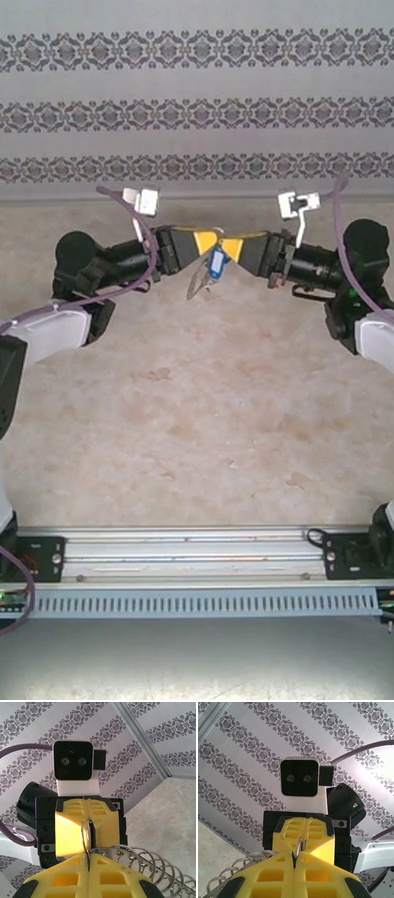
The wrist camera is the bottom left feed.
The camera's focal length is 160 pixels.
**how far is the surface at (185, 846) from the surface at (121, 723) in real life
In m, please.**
0.580 metres

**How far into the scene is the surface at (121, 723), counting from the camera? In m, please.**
0.742 metres

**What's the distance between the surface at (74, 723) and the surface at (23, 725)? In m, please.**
0.214 metres

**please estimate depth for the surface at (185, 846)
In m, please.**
0.431 metres

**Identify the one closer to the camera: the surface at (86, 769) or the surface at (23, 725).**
The surface at (86, 769)

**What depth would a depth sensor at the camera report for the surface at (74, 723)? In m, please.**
0.698 metres

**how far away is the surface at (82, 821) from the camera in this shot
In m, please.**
0.109 metres

